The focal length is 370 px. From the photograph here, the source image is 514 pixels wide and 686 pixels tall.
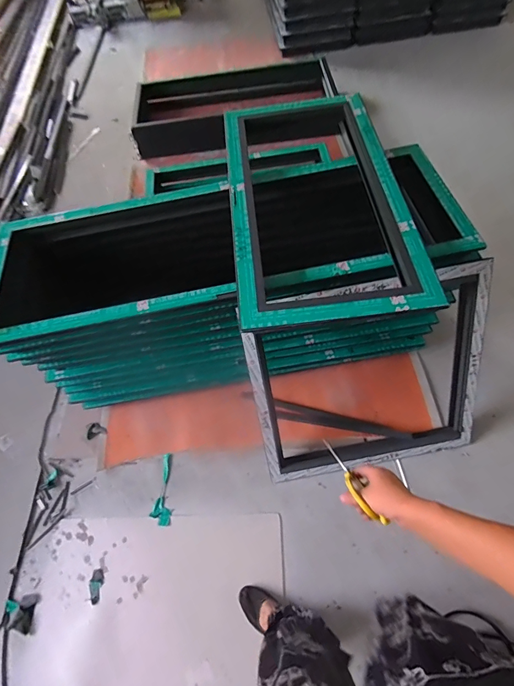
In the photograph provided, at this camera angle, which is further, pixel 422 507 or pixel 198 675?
pixel 198 675

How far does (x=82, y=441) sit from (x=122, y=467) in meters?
0.22

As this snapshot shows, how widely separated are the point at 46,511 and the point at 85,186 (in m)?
1.96

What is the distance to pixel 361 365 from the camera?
61.94 inches

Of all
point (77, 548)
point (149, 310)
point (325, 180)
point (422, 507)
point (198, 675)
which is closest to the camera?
point (422, 507)

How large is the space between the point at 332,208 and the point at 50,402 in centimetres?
151.3

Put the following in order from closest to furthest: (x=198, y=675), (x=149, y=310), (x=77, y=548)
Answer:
(x=149, y=310)
(x=198, y=675)
(x=77, y=548)

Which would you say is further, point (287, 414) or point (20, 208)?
point (20, 208)

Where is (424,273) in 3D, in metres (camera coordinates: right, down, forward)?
(0.407, -0.170, 0.909)

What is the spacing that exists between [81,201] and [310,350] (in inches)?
71.62

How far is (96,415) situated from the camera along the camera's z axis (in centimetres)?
155.9

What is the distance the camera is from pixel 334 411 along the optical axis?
1.51 meters

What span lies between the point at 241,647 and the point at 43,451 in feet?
3.43

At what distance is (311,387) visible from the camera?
5.068ft

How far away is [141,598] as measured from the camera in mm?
1246

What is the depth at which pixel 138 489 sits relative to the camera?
141.1cm

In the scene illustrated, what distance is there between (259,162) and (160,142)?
78.6 cm

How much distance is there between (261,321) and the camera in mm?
879

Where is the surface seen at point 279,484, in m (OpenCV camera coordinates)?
(0.085, 0.524, 1.379)

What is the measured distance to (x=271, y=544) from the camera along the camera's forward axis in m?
1.30

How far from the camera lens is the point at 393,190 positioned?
3.552 ft

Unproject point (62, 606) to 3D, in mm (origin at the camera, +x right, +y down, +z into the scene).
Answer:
(-659, 892, 1263)

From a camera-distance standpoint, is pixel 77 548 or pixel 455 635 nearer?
pixel 455 635
